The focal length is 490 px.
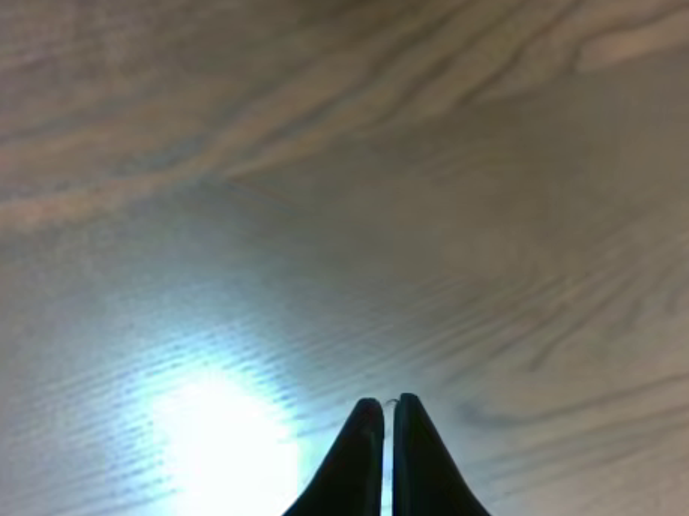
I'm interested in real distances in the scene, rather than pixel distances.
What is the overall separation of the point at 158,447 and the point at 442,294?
0.19 metres

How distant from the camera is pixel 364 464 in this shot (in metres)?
0.07

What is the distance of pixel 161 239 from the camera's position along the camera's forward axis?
27.3 centimetres

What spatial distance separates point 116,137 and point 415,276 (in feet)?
0.59

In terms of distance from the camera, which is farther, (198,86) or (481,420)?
(481,420)

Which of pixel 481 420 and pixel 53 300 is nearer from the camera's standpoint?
pixel 53 300

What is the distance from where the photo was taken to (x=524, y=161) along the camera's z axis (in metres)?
0.29

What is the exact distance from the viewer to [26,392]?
0.28 meters

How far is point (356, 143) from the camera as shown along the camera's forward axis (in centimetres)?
27.6

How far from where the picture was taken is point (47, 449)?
0.29 metres

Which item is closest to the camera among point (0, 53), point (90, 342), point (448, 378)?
point (0, 53)

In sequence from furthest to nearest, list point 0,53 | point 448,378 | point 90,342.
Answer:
point 448,378
point 90,342
point 0,53

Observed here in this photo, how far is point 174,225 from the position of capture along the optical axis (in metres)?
0.27

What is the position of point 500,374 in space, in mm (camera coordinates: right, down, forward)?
(104, 77, 316)

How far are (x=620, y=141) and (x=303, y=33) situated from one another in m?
0.21

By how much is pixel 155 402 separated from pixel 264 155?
0.508ft

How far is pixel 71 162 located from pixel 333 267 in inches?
5.76

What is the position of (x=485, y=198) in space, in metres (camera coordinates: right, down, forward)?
(0.087, -0.036, 0.291)

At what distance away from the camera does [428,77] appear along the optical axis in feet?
0.90

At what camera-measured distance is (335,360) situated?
29.9cm

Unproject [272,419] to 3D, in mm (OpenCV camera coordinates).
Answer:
(-43, 98, 301)

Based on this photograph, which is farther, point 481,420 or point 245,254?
point 481,420

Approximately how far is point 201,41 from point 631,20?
253mm
